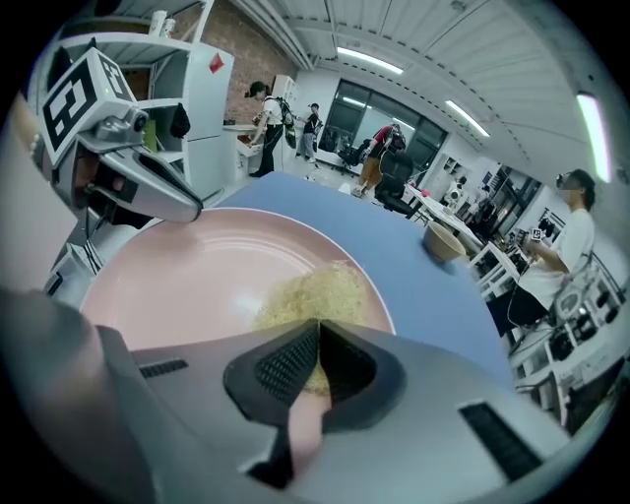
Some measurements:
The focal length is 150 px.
Find a coarse yellow sponge. Give the pixel, then the depth in meters. (Use 'absent' if it's out of view.) Answer: (315,290), 0.12 m
